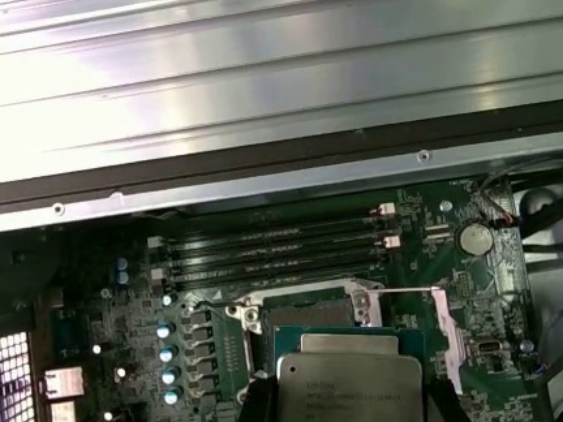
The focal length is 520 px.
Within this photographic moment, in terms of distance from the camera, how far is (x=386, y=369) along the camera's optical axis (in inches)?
5.87

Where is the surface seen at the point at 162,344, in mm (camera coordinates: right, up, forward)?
(-77, -87, 340)

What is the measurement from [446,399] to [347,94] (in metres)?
0.261

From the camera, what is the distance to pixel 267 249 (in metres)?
0.337

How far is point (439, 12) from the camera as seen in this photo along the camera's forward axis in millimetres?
362

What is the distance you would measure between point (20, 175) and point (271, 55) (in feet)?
0.662

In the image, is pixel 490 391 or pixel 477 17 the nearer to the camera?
pixel 490 391

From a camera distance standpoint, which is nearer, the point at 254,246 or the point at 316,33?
the point at 254,246

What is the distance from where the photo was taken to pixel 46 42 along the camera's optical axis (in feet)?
1.260

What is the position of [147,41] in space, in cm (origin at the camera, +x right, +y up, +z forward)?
(-9.8, 12.5, 37.8)

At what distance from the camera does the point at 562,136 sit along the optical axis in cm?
18.4

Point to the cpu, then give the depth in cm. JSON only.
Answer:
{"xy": [348, 418], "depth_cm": 14.9}

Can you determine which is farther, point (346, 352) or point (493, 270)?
point (493, 270)

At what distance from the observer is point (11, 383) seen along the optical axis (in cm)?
29.3

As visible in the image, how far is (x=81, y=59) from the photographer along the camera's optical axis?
381 mm

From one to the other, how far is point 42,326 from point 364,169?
0.783 ft

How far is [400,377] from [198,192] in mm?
96

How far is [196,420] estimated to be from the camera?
0.336 m
